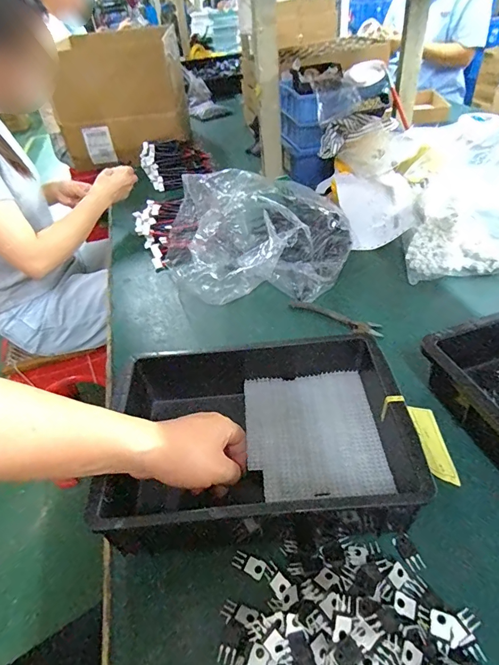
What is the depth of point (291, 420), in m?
0.400
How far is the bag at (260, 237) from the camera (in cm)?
69.2
